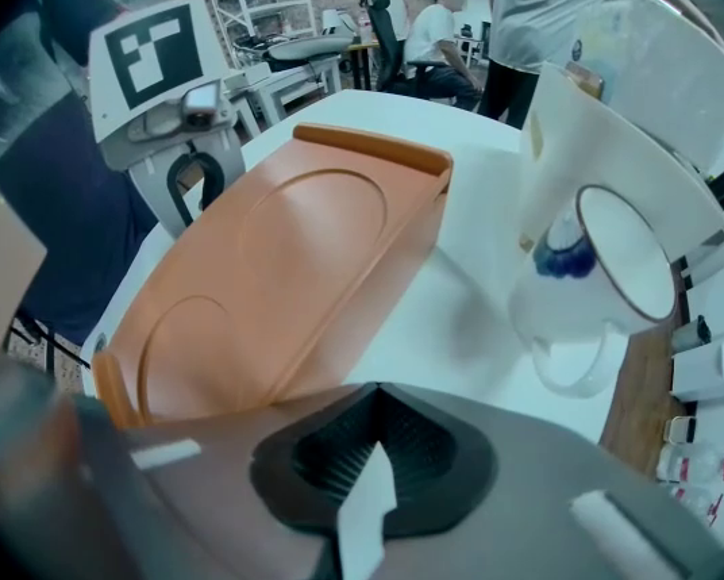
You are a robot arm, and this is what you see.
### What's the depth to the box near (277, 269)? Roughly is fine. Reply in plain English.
Approximately 96 millimeters.

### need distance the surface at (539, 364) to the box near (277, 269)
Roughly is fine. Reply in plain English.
The distance is about 161 millimeters.

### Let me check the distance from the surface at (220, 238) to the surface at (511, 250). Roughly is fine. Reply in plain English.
About 229 millimeters.

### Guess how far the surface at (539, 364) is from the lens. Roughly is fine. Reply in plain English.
It's about 96 millimeters away.

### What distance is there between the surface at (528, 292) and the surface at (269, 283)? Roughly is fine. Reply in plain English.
Best guess: 145 millimeters.

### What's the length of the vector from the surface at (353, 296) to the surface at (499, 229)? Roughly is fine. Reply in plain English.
About 167 millimeters apart.

